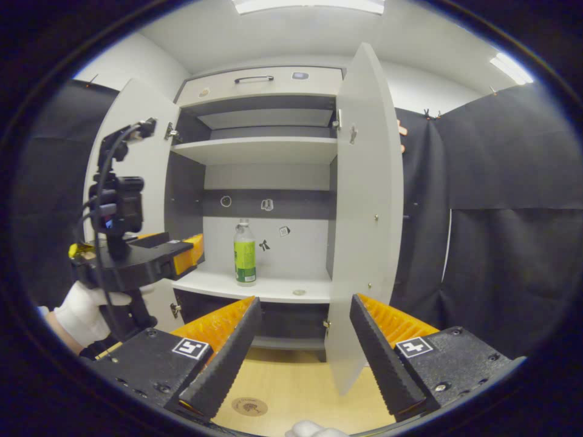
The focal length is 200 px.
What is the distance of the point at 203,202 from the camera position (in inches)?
27.96

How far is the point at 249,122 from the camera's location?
651 millimetres

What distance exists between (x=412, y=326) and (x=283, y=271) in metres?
0.657

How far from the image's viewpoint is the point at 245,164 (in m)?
0.692

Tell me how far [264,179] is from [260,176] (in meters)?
0.021

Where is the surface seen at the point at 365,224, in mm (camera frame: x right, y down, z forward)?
(108, 10, 270)

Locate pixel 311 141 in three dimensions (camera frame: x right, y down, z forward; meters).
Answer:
(0.047, -0.218, 0.451)

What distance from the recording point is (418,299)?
0.926m

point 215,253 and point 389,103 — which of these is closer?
point 389,103

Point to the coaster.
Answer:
(250, 405)

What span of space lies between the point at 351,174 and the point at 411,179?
0.807 m

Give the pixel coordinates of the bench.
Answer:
(300,388)

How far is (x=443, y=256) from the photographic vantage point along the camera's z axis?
0.886 meters

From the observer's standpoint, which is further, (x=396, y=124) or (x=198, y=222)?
(x=198, y=222)

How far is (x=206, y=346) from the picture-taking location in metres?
0.066

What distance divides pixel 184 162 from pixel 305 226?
0.485 meters

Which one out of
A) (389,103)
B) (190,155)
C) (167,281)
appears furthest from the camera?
(190,155)

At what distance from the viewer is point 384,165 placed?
0.662ft

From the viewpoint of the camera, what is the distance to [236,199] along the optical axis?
70.5cm
